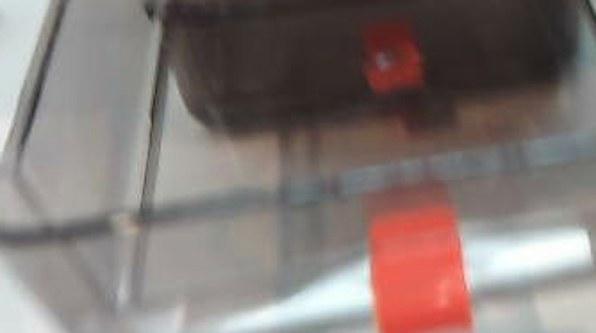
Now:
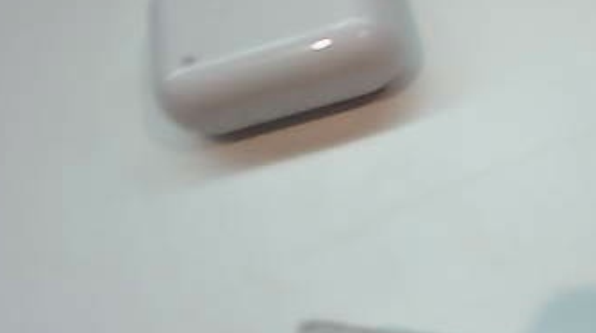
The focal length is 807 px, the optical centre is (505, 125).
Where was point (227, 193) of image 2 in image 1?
out of view
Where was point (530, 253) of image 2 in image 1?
out of view
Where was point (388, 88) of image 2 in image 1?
out of view
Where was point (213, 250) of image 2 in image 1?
out of view
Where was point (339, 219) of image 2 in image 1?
out of view
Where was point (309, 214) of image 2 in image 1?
out of view
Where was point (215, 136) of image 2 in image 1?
out of view
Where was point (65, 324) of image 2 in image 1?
out of view
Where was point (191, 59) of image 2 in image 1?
out of view
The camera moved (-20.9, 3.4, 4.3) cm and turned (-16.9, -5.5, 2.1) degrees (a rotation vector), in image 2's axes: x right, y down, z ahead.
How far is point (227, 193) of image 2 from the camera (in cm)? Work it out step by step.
In image 1: out of view, so can't triangulate
Depth ~ 18.1 cm
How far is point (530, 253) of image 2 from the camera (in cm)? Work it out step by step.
In image 1: out of view, so can't triangulate
Depth ~ 16.5 cm
